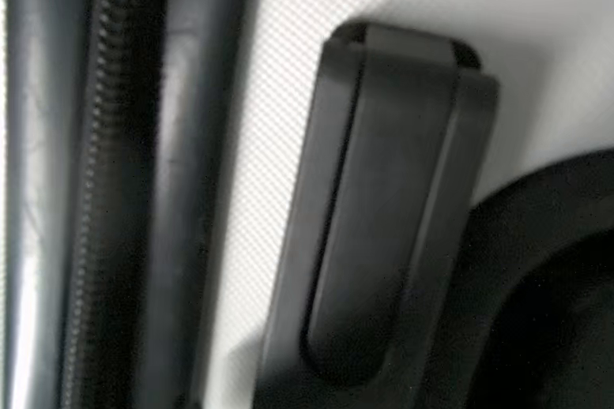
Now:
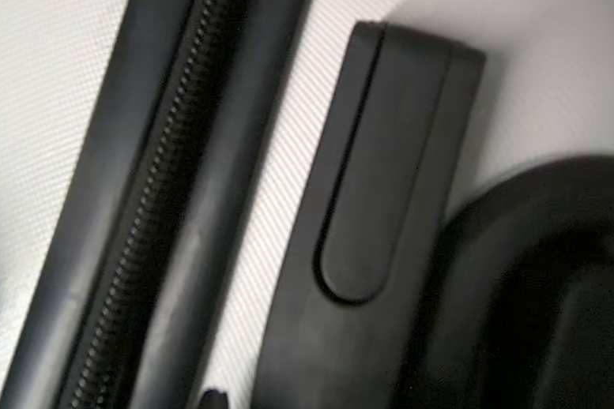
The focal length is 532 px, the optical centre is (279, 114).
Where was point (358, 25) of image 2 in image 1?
moved
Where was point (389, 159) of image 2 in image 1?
moved
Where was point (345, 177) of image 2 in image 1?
moved
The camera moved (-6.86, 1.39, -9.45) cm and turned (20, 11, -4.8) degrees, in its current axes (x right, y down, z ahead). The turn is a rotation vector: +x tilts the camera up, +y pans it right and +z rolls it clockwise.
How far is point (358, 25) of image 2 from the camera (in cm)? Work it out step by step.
Same point in image 1: it moved, so can't triangulate
Estimated depth ≈ 9.5 cm
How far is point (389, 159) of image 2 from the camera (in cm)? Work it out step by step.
Same point in image 1: it moved, so can't triangulate
Estimated depth ≈ 8.7 cm
